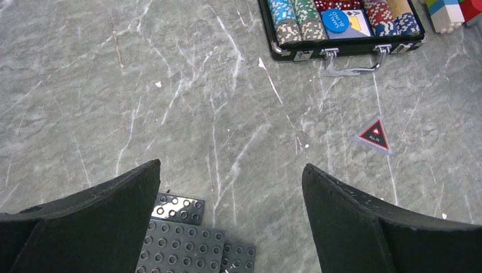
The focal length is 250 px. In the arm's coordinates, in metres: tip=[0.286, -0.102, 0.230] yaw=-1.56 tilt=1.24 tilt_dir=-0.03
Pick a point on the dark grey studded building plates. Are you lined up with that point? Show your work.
Dark grey studded building plates: pixel (188, 242)
Going straight down, the gripper lands at: (217, 202)
Offset right in the picture ~ -0.034 m
Offset up in the picture ~ -0.052 m
Picture right, in the arm's axes = (cos(yaw), sin(yaw)) = (cos(-1.56), sin(-1.56)) = (0.011, -1.000)
Picture up, in the arm's axes = (-sin(yaw), cos(yaw)) = (1.000, 0.011)
Move = offset right * picture right + offset up * picture up = -0.034 * (0.011, -1.000) + (-0.052) * (1.000, 0.011) = (-0.052, 0.033) m
Goal = tip + move = (0.286, -0.102) + (-0.052, 0.033) = (0.234, -0.069) m
Distance to move = sqrt((-0.052)**2 + 0.033**2) = 0.062 m
Lined up (within 0.02 m)? 0.062 >= 0.02, so no
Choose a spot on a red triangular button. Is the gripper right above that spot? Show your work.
Red triangular button: pixel (374, 136)
Going straight down, the gripper lands at: (217, 202)
Offset right in the picture ~ 0.260 m
Offset up in the picture ~ 0.114 m
Picture right, in the arm's axes = (cos(yaw), sin(yaw)) = (cos(-1.56), sin(-1.56)) = (0.011, -1.000)
Picture up, in the arm's axes = (-sin(yaw), cos(yaw)) = (1.000, 0.011)
Move = offset right * picture right + offset up * picture up = 0.260 * (0.011, -1.000) + 0.114 * (1.000, 0.011) = (0.117, -0.259) m
Goal = tip + move = (0.286, -0.102) + (0.117, -0.259) = (0.403, -0.361) m
Distance to move = sqrt(0.117**2 + (-0.259)**2) = 0.284 m
Lined up (within 0.02 m)? 0.284 >= 0.02, so no
